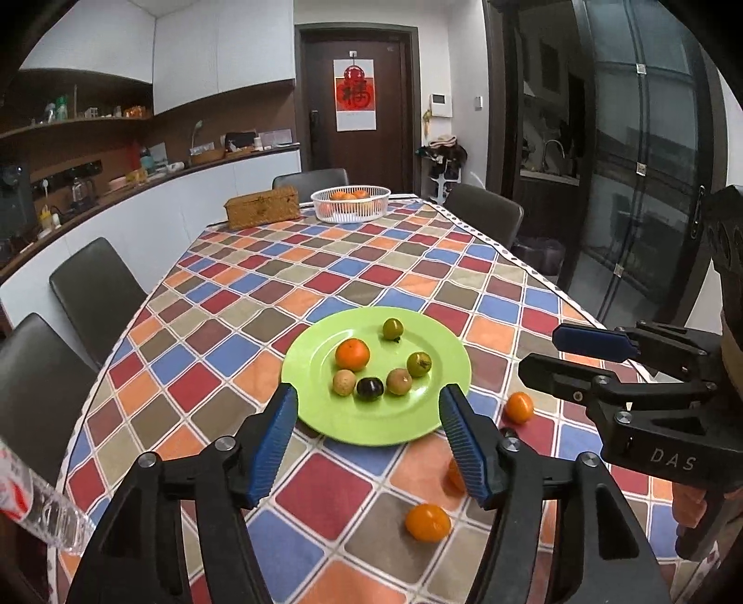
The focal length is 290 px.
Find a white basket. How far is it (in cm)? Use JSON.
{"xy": [370, 208], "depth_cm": 86.4}
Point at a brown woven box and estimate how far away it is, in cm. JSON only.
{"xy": [277, 204], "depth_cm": 87.9}
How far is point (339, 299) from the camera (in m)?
0.48
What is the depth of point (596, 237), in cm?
106.7
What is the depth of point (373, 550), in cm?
17.5
